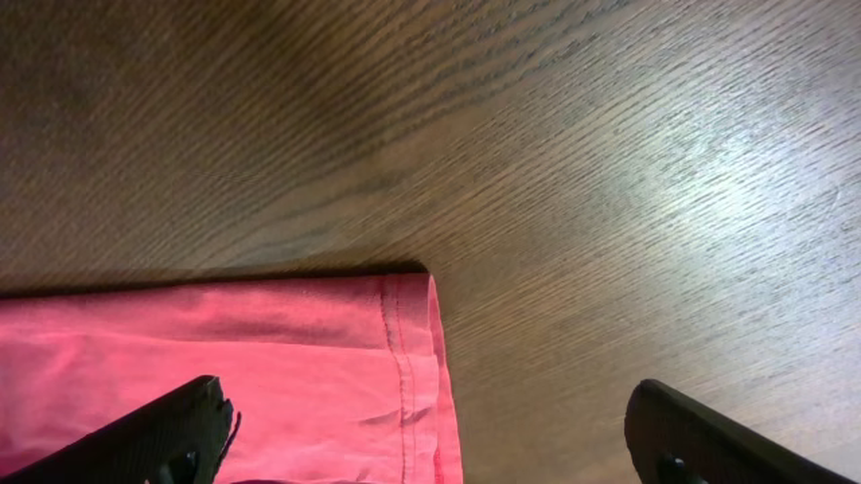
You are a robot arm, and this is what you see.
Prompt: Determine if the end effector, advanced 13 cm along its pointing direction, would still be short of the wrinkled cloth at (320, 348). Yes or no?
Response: No.

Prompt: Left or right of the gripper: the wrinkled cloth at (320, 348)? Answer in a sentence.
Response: From the hand's current position, the wrinkled cloth at (320, 348) is to the left.

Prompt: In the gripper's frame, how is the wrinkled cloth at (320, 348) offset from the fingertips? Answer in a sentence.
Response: The TCP reaches the wrinkled cloth at (320, 348) after a tool-frame translation of 5.0 cm to the left, 5.9 cm down and 9.1 cm forward.

